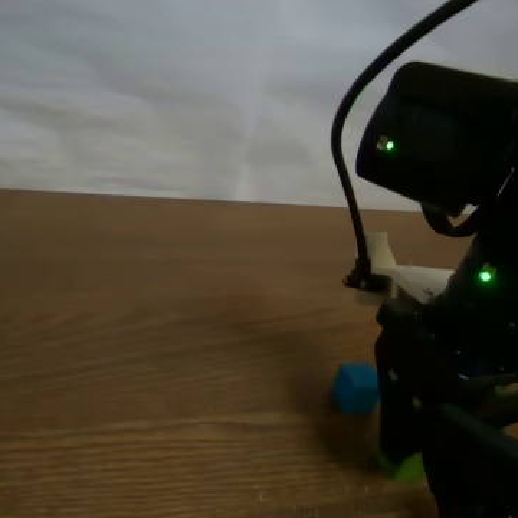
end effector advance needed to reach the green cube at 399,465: 14.9 cm
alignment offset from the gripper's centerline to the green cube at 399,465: 12.5 cm to the right, then 18.2 cm down
